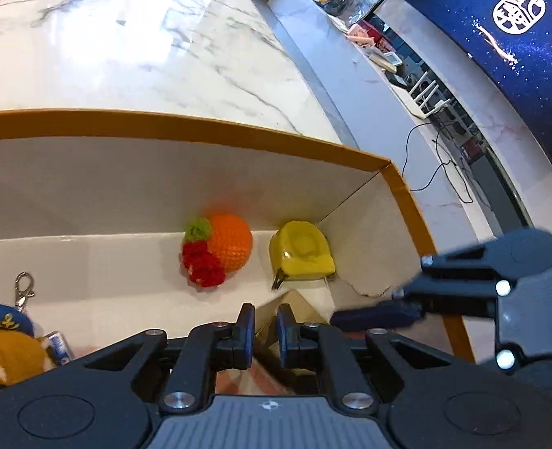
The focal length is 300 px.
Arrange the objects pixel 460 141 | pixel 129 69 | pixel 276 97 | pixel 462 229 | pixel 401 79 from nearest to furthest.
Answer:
pixel 129 69
pixel 276 97
pixel 462 229
pixel 460 141
pixel 401 79

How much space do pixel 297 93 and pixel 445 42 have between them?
1.265 m

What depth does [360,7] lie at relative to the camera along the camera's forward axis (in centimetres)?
153.4

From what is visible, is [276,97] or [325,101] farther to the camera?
[325,101]

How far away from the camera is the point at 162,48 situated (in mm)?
381

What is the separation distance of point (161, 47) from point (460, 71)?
4.443ft

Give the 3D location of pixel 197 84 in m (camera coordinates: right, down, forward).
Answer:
(-0.106, -0.193, 0.375)

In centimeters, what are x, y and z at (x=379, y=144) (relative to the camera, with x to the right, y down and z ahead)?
(46.0, -35.9, 127.2)

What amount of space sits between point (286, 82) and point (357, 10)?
163.0 cm

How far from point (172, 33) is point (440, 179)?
995mm

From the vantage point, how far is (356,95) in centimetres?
137.8

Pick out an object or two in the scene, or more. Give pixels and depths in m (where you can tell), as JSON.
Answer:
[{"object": "orange-rimmed white box", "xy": [187, 125]}, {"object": "gold box", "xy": [304, 311]}, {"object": "white counter", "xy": [349, 62], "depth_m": 1.411}, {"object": "yellow tape measure", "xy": [302, 253], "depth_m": 0.237}, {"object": "dark blue starry banner", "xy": [511, 49]}, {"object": "marble table", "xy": [126, 49], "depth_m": 0.342}]

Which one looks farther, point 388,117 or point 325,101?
point 325,101

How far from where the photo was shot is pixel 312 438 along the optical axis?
1.81 inches

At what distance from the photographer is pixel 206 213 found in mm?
214

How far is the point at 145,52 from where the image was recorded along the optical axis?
358 mm

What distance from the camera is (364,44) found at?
4.538 ft

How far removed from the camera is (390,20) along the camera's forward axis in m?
1.456
